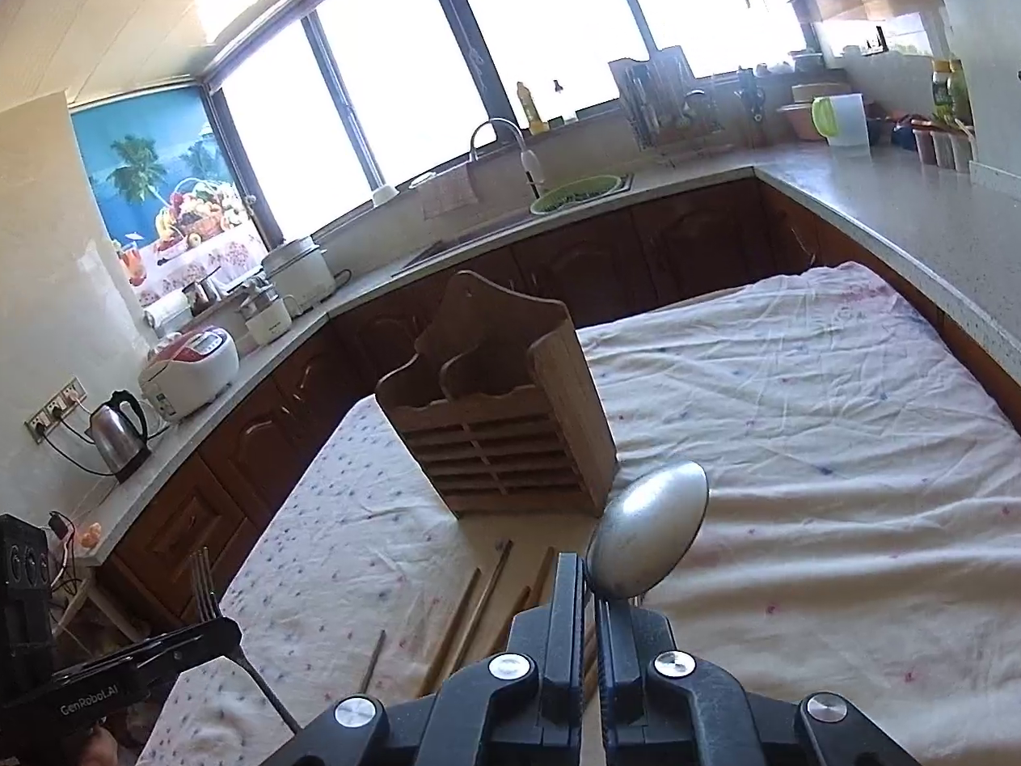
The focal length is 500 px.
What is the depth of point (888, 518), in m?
0.270
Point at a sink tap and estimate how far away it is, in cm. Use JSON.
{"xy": [533, 170], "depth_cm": 158.4}
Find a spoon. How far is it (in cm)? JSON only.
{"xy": [650, 524], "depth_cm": 11.1}
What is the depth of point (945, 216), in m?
0.495
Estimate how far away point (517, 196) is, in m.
1.761
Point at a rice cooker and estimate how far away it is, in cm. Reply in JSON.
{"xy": [196, 367], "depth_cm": 107.9}
